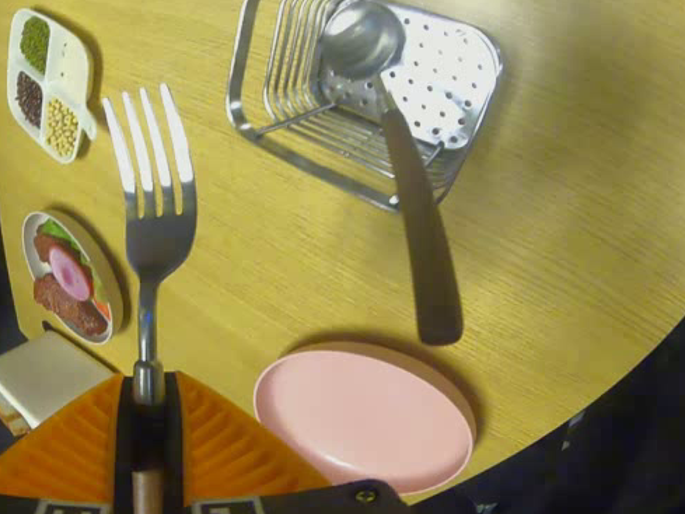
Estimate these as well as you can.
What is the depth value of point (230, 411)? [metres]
Roughly 0.115 metres.
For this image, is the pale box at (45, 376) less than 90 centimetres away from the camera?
yes
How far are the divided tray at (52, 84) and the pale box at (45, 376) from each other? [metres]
Best guess: 0.434 metres.
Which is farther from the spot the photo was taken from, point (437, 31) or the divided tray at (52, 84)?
The divided tray at (52, 84) is more distant.
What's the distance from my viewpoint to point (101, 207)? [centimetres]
That's 43.1 centimetres.
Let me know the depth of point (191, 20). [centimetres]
Estimated at 28.9 centimetres.
